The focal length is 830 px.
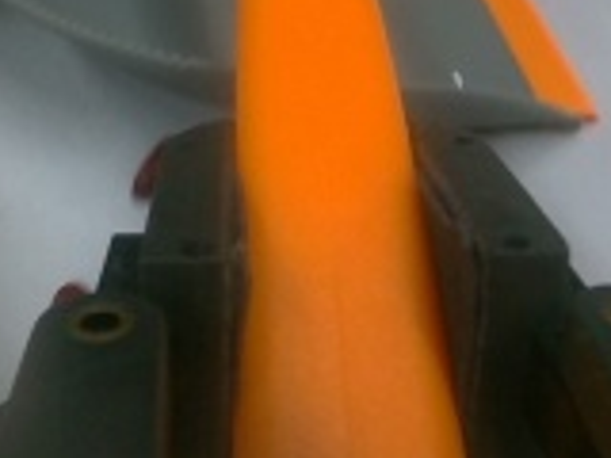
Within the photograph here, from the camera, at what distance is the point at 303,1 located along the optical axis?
100 millimetres

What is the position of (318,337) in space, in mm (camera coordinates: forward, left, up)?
(79, -1, -10)

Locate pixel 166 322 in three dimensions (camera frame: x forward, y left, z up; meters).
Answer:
(0.075, 0.013, -0.008)

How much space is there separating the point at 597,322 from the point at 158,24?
16.8cm

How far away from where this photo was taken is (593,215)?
0.615ft

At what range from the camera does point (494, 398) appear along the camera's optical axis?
3.11 inches

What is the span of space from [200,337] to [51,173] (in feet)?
0.41

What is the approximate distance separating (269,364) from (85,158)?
0.410 feet

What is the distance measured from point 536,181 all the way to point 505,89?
0.076 feet

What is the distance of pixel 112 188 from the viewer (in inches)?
7.30

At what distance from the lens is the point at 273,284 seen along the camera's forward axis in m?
0.08

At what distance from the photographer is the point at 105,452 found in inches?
2.20

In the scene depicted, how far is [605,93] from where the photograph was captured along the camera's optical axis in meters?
0.21

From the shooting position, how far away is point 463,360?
0.259 ft

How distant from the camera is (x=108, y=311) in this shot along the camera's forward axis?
7.1cm

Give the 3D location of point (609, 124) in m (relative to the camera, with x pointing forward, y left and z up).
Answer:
(0.203, -0.072, 0.026)

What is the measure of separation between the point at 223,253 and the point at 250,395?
14 mm

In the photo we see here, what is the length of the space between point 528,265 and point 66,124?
147 millimetres
